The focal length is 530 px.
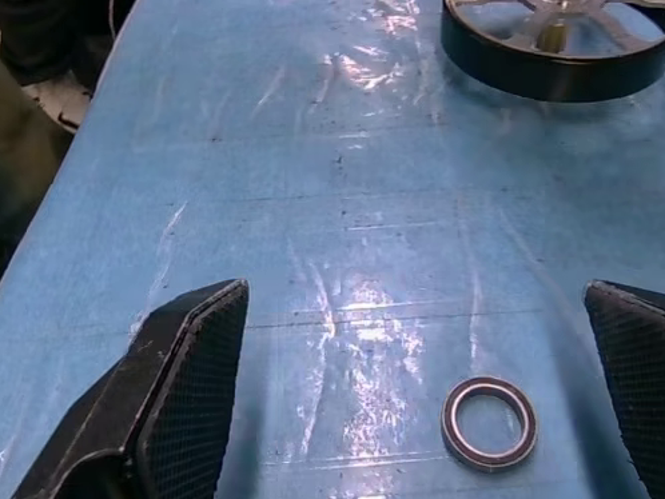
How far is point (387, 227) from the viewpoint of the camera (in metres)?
0.151

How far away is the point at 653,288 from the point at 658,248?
0.58 inches

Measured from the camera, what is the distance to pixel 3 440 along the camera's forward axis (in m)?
0.115

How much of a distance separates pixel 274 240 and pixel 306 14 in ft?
0.448

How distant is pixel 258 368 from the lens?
0.405 ft

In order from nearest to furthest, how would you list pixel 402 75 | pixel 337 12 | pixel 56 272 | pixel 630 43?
1. pixel 56 272
2. pixel 630 43
3. pixel 402 75
4. pixel 337 12

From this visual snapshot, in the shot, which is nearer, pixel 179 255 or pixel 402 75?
pixel 179 255

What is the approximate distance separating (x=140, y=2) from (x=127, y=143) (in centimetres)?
11.1

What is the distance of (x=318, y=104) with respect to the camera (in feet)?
0.630

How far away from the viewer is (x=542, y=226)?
0.148 m

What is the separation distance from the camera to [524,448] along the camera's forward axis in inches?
4.17

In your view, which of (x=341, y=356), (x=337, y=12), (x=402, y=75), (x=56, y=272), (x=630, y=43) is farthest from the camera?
(x=337, y=12)

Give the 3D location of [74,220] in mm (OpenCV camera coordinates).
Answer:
(-76, -8, 159)

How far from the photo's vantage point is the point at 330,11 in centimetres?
23.9

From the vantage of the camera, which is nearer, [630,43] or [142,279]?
[142,279]

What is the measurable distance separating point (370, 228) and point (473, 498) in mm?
75

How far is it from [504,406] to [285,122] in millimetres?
120

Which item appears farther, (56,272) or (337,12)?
(337,12)

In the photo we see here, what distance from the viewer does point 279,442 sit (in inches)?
4.40

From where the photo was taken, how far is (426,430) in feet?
0.365

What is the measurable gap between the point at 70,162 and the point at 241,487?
125 mm

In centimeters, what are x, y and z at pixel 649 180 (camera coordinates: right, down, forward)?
(9.8, -2.1, 15.8)

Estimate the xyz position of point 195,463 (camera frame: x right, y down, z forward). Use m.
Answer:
(-0.019, 0.030, 0.074)
